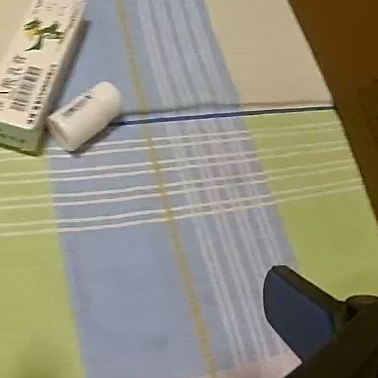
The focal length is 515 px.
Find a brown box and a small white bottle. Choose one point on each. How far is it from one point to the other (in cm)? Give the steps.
Brown box: at (369, 81), depth ≈ 34.1 cm
Small white bottle: at (85, 115), depth ≈ 32.5 cm
Offset in the image plane ≈ 20.7 cm
Depth offset = 34.1 − 32.5 = 1.6 cm
Total distance = √(offset in the image plane² + depth offset²) = √(20.7² + 1.6²) = 20.8 cm
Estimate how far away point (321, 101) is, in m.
0.40
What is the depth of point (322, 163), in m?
0.36
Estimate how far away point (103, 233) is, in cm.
30.9
